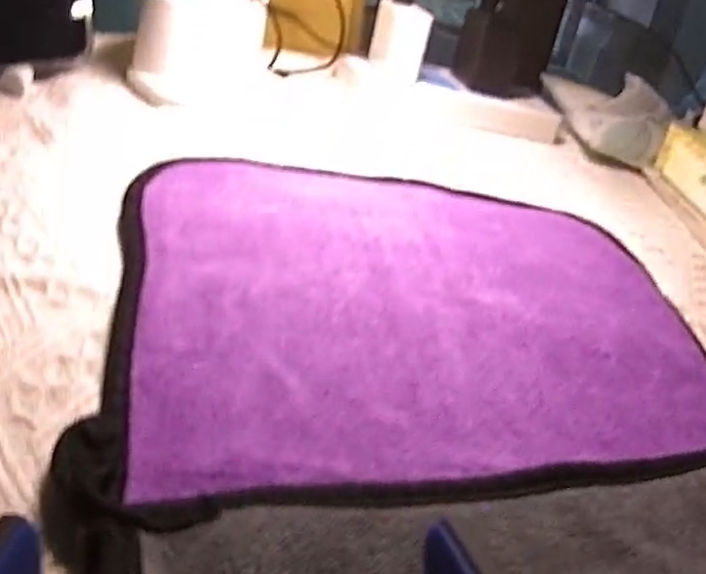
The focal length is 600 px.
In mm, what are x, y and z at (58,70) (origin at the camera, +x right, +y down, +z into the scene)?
(-202, -163, 374)

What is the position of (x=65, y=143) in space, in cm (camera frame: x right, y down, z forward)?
(-15.2, -8.3, 29.4)

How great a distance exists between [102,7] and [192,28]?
12.9 cm

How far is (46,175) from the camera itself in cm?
26.5

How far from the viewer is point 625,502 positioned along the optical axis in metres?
0.188

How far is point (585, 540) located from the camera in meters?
0.170

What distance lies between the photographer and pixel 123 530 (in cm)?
13.0

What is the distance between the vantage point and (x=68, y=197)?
0.255 metres

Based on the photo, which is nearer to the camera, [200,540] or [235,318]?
[200,540]

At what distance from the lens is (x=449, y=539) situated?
10.2 centimetres

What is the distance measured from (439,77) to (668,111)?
0.241 meters

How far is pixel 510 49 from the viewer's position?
0.453 m

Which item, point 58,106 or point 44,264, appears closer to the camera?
point 44,264

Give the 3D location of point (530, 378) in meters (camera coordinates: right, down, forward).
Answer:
(0.073, 0.035, 0.234)

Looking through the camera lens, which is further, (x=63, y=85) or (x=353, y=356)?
(x=63, y=85)

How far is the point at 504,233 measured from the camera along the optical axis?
1.074 ft

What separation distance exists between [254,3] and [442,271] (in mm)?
240

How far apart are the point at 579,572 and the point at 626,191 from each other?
388 mm

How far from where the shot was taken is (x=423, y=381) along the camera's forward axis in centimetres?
21.6

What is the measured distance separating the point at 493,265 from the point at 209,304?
0.149 meters

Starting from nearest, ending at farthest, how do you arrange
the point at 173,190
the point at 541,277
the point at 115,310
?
the point at 115,310 < the point at 173,190 < the point at 541,277

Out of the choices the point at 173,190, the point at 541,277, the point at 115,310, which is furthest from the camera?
the point at 541,277

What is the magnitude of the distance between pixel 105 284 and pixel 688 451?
25.2 centimetres
